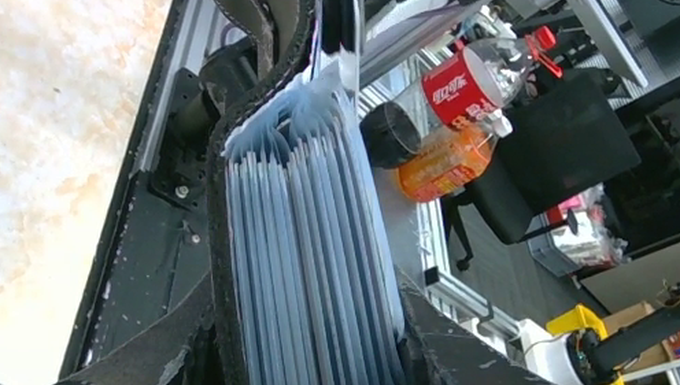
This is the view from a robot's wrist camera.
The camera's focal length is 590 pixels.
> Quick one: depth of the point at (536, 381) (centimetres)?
The depth is 7.8 centimetres.
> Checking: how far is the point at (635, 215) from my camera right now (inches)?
Somewhere near 183.0 inches.
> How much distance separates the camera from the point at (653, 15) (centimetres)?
It's roughly 449.0 centimetres from the lens.
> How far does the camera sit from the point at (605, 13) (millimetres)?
Roughly 1056 millimetres from the viewpoint.
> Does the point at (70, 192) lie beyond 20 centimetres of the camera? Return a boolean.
true
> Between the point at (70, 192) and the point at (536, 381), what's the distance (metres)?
Straight line: 0.525 metres.
